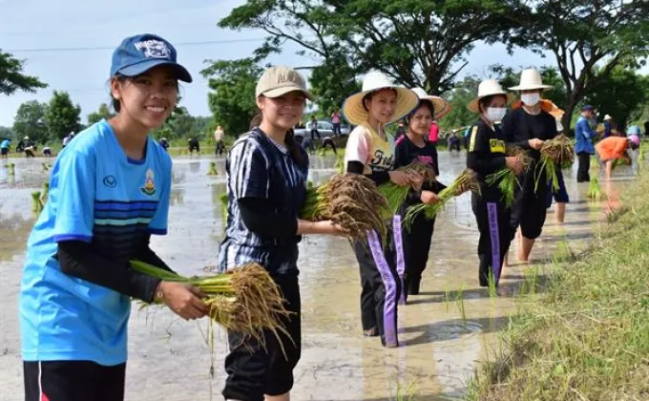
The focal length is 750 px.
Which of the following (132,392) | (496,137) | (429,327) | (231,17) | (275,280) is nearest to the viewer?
(275,280)

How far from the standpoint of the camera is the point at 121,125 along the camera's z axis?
7.94ft

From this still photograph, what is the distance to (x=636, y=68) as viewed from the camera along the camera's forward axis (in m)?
34.0

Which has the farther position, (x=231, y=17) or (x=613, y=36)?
(x=231, y=17)

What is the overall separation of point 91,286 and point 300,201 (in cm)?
111

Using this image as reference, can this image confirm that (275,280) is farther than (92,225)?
Yes

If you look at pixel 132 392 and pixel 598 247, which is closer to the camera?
pixel 132 392

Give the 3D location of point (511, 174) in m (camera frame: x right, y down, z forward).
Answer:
(1.57, -0.22, 6.28)

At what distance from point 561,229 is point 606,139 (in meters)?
7.12

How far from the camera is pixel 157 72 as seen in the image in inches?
94.3

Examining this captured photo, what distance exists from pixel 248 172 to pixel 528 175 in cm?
439

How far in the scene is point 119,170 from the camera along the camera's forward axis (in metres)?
2.35

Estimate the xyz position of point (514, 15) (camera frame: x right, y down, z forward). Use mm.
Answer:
(8562, -8305, 33625)

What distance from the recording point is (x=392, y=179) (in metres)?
4.67

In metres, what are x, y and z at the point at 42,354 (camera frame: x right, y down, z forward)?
(-0.85, 0.47, 2.26)

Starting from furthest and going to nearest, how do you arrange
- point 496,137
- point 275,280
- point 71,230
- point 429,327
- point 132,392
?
point 496,137 → point 429,327 → point 132,392 → point 275,280 → point 71,230

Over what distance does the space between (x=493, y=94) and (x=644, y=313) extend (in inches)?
123

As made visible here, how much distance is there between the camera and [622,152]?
15.6 m

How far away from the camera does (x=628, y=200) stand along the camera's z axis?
9484mm

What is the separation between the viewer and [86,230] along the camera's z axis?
220cm

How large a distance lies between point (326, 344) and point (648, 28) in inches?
1119

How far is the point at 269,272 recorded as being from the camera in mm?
3066

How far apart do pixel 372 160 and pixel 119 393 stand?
2.50 m
